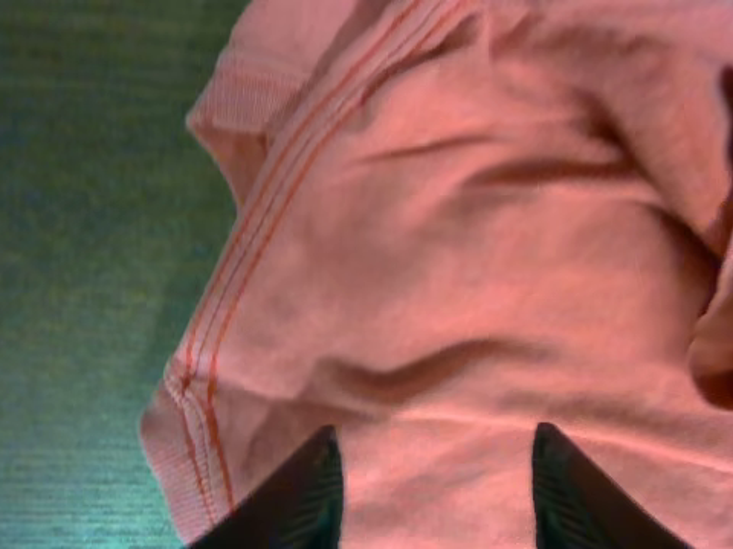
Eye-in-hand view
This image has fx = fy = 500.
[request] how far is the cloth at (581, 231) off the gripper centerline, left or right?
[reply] Estimate: 4.0 cm right.
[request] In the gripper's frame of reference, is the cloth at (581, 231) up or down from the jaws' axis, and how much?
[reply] It's 2.2 cm up.
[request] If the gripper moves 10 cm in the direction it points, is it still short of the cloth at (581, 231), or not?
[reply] Nope
